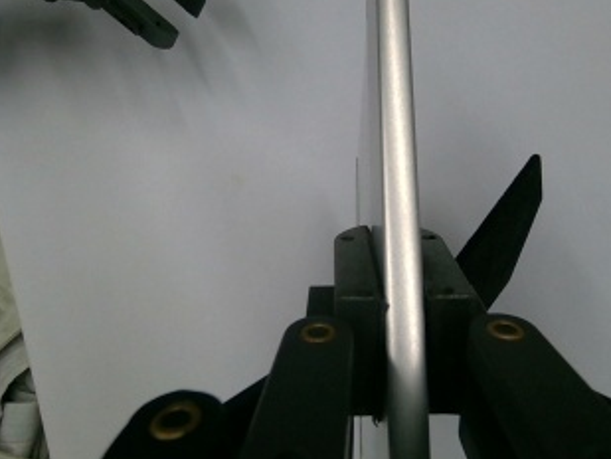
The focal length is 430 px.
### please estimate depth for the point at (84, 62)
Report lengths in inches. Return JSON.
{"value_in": 14}

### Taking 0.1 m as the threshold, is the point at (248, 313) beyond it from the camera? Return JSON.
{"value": true}

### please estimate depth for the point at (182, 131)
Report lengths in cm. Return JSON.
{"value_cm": 32}

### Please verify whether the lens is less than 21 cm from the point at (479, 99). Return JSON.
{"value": false}

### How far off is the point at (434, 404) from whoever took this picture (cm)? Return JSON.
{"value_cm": 8}

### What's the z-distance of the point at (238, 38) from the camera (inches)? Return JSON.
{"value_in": 13}

